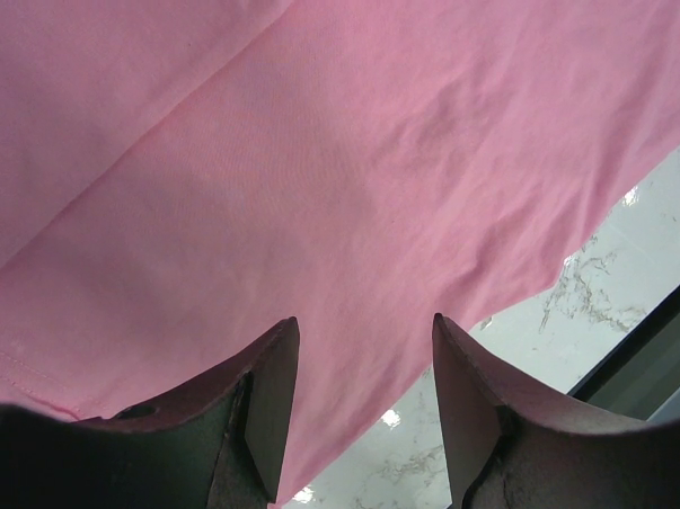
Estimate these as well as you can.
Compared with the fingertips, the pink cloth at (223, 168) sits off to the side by 5.0 centimeters left.
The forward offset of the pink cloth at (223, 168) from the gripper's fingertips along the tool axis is 4.8 centimeters.
